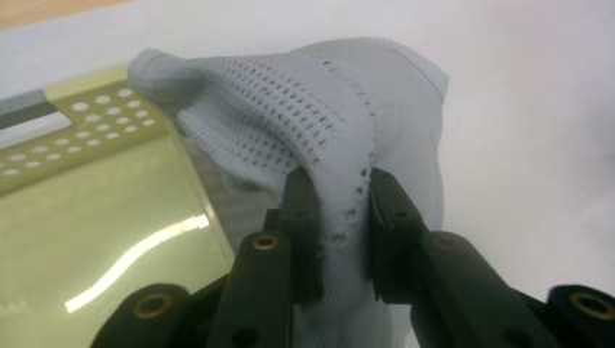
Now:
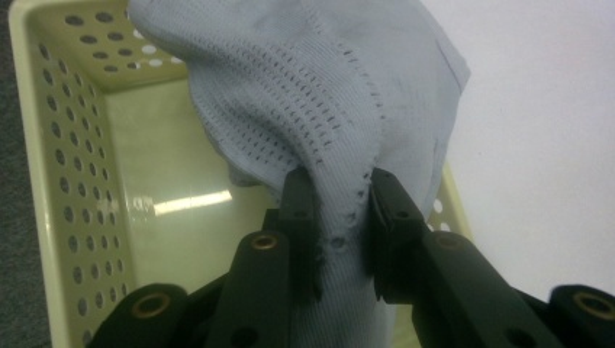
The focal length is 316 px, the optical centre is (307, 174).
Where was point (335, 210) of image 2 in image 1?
moved
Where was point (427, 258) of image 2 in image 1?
on the gripper
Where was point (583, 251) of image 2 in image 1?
hidden
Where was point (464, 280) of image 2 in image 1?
on the gripper
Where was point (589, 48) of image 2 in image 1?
[433, 57]
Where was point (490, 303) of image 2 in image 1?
on the gripper
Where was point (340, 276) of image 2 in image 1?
moved
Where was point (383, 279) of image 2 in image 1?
on the gripper
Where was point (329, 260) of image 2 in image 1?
moved
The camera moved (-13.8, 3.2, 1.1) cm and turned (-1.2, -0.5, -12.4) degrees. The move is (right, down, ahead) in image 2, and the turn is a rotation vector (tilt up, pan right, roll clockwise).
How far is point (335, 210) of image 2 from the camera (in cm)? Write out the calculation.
Match in image 1: it moved, so can't triangulate
Estimated depth ≈ 9.1 cm
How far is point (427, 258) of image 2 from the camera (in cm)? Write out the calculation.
Match in image 1: it moves with the camera, so can't triangulate
Estimated depth ≈ 6.8 cm
